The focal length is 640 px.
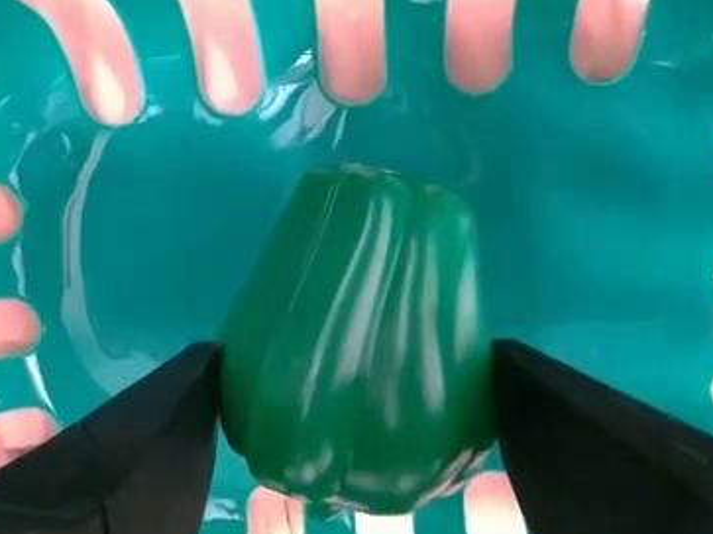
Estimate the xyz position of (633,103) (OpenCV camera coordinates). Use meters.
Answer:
(0.058, -0.035, 0.139)

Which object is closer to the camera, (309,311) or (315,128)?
(309,311)

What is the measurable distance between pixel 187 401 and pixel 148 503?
0.053 feet

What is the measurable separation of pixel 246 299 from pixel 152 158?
55 millimetres

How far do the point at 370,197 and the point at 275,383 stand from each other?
31mm

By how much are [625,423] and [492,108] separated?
8.1 centimetres

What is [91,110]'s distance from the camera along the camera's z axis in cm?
13.5

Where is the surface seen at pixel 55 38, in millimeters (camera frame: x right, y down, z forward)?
(-60, -46, 122)

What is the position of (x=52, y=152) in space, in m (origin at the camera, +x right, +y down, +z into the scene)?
(-0.068, -0.026, 0.137)

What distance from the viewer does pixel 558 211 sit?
14.5 centimetres

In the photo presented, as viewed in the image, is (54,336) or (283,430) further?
(54,336)

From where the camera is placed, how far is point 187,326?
0.148 meters

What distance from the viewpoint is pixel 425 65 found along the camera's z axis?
0.442 ft

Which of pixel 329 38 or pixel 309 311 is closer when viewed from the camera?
pixel 309 311

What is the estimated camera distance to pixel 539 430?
0.296 feet

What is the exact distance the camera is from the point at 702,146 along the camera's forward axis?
141 millimetres

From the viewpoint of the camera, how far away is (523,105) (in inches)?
5.47

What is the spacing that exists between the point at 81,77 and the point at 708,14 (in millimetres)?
129

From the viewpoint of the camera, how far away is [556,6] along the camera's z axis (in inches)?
5.11

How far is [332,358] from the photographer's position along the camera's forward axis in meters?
0.092

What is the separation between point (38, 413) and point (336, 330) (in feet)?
0.322
